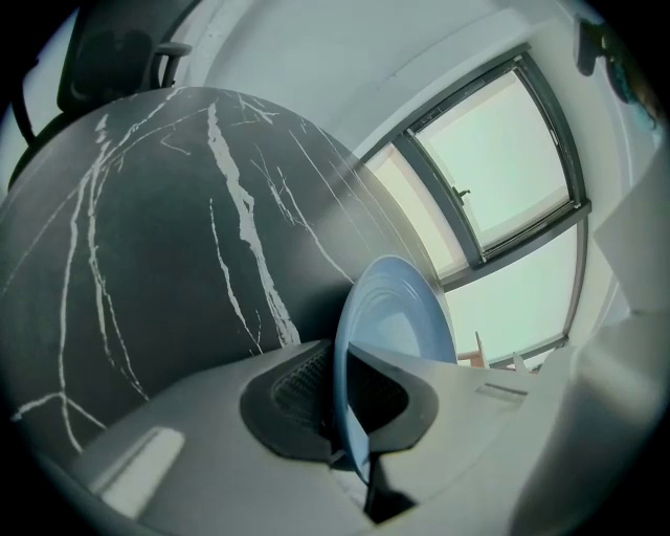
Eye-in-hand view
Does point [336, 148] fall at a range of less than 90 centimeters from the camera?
yes
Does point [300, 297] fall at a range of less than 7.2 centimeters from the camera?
no
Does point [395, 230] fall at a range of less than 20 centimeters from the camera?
no
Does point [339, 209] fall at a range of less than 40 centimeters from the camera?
yes
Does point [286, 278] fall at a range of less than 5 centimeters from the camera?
no
